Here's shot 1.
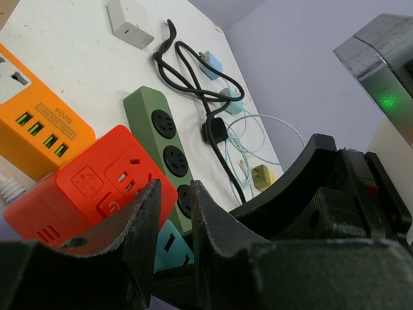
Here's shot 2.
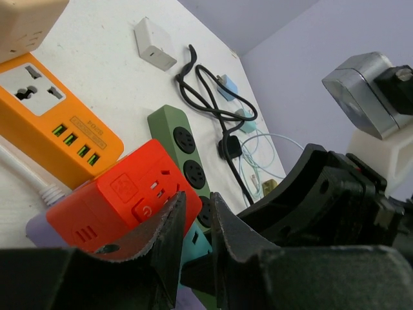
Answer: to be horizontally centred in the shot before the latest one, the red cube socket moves right.
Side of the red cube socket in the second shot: left.
